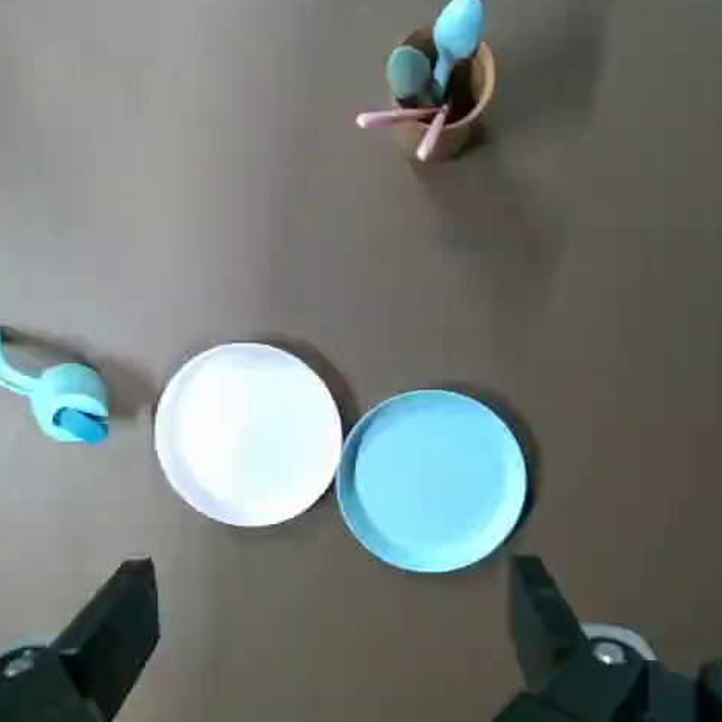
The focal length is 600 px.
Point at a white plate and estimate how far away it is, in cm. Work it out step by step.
Pixel: (249, 435)
Edge pixels: (155, 434), (340, 434)
Apparent size = 340 - 155 = 185 px
Actual size ≈ 18.5 cm
Distance from the camera = focal length * actual size / apparent size = 600 * 18.5 / 185 = 60.0 cm
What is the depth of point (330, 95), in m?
0.562
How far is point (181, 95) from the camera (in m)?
0.570
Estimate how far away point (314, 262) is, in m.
0.581
